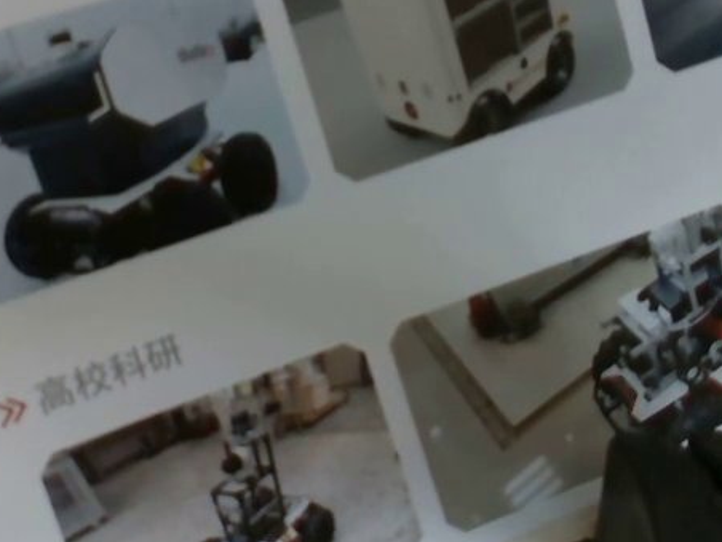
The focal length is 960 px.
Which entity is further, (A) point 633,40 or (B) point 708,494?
(A) point 633,40

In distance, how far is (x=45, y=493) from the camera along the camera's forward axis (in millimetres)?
108

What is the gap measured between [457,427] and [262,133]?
43mm

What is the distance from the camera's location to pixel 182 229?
0.111 meters

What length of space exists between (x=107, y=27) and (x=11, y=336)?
3.6 centimetres

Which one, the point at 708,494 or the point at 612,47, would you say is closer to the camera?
the point at 708,494

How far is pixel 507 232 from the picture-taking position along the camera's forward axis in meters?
0.121

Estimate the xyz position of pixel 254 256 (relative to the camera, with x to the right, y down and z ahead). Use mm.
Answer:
(-13, -2, 113)

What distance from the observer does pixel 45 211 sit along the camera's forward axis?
0.351 ft

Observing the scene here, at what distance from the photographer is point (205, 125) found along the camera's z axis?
0.111 meters

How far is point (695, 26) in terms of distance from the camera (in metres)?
0.126

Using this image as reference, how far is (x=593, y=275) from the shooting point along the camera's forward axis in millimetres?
125

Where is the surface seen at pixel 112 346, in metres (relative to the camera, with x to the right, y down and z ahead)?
(-0.029, 0.009, 0.109)

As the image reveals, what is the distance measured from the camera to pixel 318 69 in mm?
114

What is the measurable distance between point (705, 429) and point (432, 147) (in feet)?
0.173

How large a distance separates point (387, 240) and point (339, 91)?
19 millimetres

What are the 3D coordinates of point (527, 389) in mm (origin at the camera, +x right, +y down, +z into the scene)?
(21, 15, 123)

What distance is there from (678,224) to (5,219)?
0.083m

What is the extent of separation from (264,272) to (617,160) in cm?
4.7

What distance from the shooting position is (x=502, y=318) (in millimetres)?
122

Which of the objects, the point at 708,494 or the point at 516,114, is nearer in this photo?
the point at 708,494
